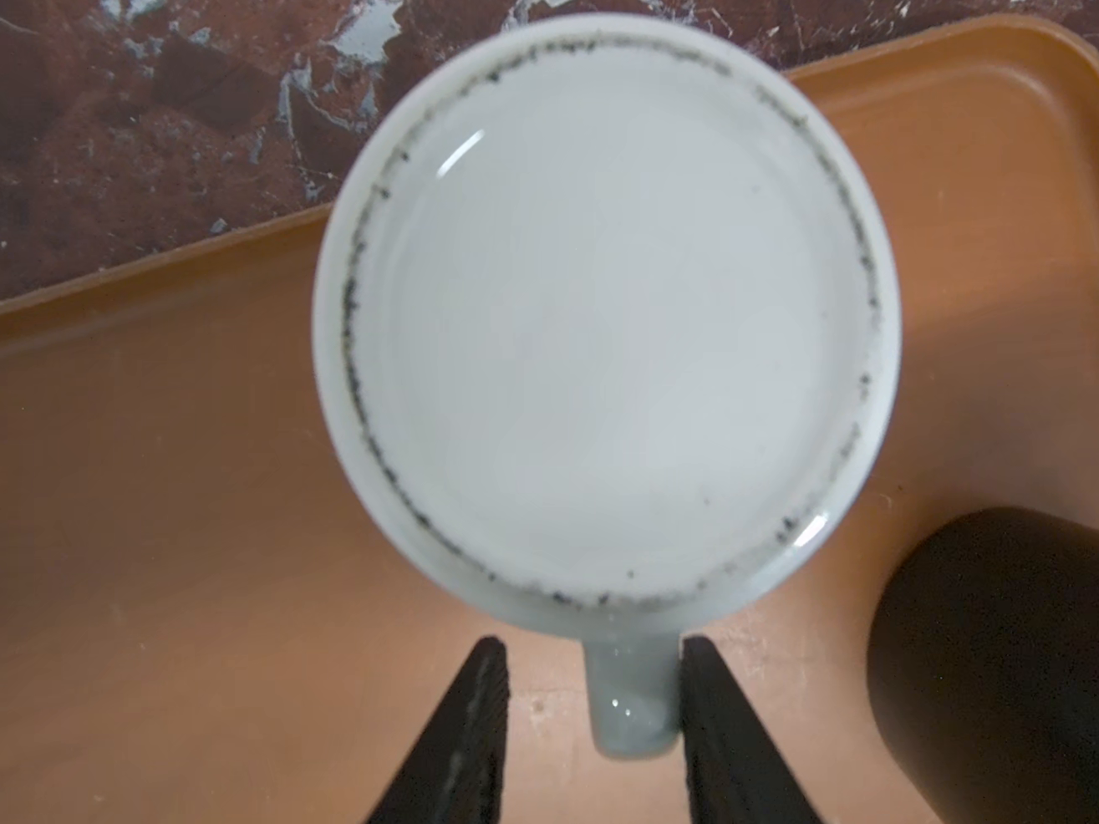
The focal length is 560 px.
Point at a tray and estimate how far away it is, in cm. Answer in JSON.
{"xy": [124, 643], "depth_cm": 15.3}
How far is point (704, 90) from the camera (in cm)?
7.0
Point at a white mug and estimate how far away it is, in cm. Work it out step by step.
Pixel: (609, 308)
Edge pixels: (390, 113), (822, 541)
Size in the image = √((822 - 390)² + (541 - 113)²) = 608 px
True size ≈ 7.1 cm
Depth = focal length · true size / size in the image = 560 · 7.1 / 608 = 6.5 cm
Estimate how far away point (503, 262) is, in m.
0.07
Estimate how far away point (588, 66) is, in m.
0.07
